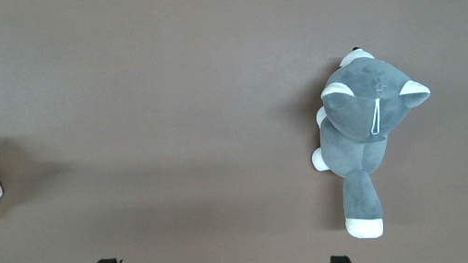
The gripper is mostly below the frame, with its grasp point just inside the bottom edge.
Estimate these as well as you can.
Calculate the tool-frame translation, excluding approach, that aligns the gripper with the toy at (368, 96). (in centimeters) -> Move 16.7 cm to the right and 7.1 cm up.
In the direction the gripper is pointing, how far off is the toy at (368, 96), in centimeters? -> The toy at (368, 96) is 30.1 cm ahead.
